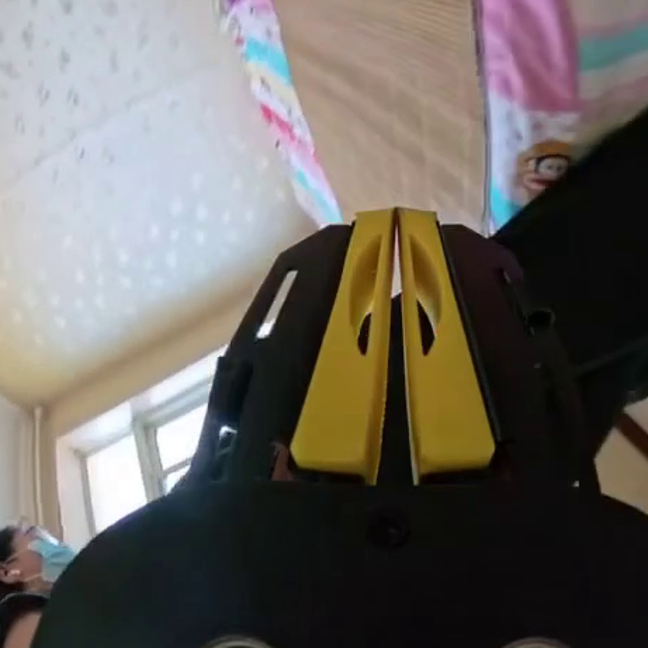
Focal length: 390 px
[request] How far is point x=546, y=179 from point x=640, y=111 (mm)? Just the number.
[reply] 168
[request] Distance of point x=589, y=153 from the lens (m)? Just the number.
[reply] 0.376
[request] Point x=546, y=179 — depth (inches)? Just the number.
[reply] 16.5
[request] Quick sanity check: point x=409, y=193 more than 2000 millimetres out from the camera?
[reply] Nope.
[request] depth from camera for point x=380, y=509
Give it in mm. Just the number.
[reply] 55
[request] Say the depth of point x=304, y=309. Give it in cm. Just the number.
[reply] 8.8
